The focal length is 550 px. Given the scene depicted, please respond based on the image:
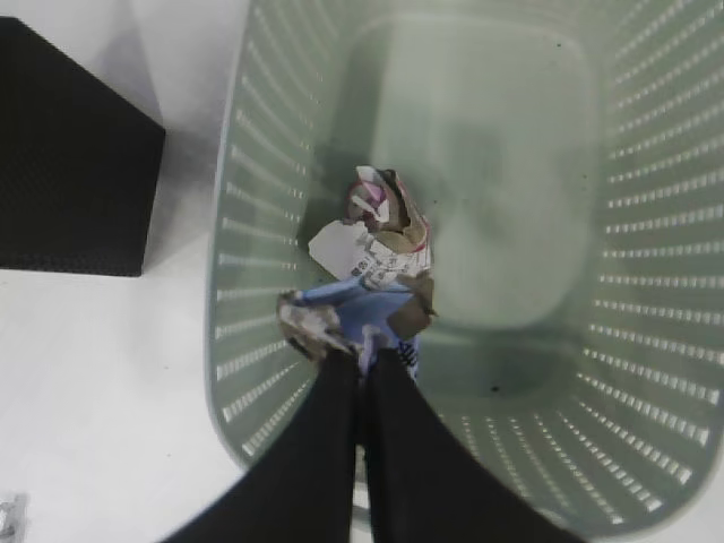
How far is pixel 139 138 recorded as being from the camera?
0.783 feet

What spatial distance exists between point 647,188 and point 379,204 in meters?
0.105

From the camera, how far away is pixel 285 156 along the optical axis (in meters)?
0.225

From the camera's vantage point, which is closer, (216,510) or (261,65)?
(216,510)

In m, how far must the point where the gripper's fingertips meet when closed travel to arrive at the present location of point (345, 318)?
0.011

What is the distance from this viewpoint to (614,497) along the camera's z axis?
16.9 cm

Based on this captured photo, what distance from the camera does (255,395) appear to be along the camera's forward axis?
0.613 feet

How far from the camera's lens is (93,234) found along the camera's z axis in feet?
0.702

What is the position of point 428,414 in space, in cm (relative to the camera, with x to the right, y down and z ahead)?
(1.0, 2.7, 9.0)

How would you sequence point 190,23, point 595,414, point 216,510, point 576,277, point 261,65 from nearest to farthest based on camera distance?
1. point 216,510
2. point 261,65
3. point 595,414
4. point 576,277
5. point 190,23

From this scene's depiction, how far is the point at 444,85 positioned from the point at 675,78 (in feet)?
0.310

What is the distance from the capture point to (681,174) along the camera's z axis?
0.198 m

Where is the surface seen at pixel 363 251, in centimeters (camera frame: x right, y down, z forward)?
(0.0, 0.1, 24.0)

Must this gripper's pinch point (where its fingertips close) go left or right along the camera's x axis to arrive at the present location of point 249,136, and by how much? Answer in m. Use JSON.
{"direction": "left", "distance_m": 0.037}

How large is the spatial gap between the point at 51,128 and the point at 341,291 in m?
0.115

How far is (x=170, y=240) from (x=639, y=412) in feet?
0.676

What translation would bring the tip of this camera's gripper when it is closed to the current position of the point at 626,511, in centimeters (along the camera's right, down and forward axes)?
(7.7, 5.0, 4.0)

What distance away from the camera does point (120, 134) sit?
222mm

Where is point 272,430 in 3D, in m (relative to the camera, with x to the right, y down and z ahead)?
(-0.030, 0.059, 0.182)

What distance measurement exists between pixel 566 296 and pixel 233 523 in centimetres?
21.1

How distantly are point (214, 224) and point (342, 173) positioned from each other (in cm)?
10.2

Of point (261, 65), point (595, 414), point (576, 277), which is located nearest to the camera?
point (261, 65)

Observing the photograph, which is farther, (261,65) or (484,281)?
(484,281)

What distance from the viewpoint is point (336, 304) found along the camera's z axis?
12.8 cm

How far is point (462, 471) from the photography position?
7.4cm

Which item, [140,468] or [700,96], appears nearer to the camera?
[700,96]

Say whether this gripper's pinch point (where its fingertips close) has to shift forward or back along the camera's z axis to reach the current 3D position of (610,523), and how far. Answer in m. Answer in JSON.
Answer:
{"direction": "forward", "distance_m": 0.036}
